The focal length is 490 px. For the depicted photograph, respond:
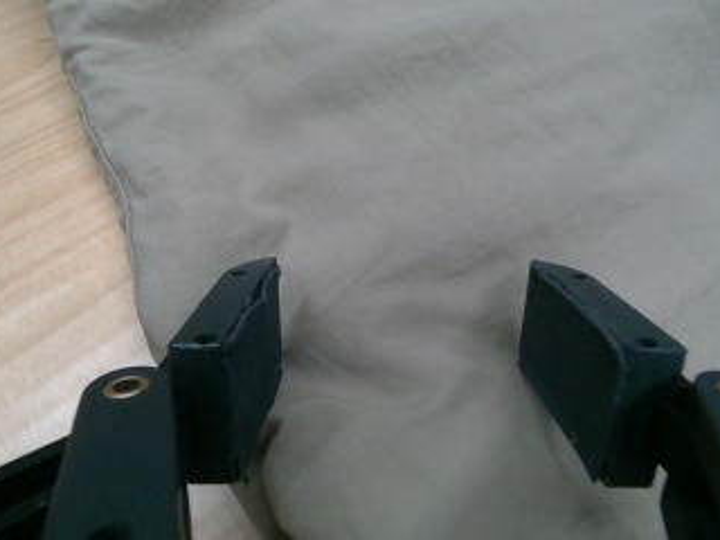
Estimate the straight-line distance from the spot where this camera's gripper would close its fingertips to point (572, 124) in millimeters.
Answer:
69

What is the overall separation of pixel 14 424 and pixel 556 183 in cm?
13.3

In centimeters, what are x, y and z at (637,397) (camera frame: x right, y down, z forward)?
(3.9, 1.8, 6.9)

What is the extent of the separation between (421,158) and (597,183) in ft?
0.14

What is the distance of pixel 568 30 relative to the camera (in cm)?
15.8

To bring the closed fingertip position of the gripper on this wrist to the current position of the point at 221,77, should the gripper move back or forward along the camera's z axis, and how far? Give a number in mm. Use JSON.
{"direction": "forward", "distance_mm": 23}

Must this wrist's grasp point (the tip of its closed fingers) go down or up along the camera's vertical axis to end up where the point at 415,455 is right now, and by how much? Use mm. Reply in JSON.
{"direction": "down", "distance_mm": 25}

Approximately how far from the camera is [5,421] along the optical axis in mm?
102

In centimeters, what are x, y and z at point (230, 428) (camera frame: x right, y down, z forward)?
(-1.9, 2.3, 6.9)

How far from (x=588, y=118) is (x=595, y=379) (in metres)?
0.09

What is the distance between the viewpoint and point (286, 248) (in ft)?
0.34

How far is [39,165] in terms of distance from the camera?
0.446 feet

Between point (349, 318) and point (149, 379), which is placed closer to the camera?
point (149, 379)

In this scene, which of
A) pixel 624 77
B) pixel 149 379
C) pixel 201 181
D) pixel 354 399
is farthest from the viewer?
pixel 624 77

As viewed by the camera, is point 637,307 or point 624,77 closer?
point 637,307

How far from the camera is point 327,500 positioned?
0.08 m

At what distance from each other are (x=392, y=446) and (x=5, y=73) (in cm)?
16.8

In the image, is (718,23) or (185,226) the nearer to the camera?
(185,226)

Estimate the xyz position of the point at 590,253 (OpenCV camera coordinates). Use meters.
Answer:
(0.050, -0.004, 0.106)

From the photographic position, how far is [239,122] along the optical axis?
0.13 meters

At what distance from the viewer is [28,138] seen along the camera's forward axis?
0.463 ft

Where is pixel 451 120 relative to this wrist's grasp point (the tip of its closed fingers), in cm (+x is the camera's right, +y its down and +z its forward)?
(1.6, -4.8, 1.7)

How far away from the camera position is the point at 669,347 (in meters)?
0.07

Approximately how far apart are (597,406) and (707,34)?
0.506 ft

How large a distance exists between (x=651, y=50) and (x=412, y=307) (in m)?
0.12

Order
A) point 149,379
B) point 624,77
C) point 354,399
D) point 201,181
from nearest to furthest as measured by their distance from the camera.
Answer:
point 149,379 < point 354,399 < point 201,181 < point 624,77

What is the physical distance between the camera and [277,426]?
0.09m
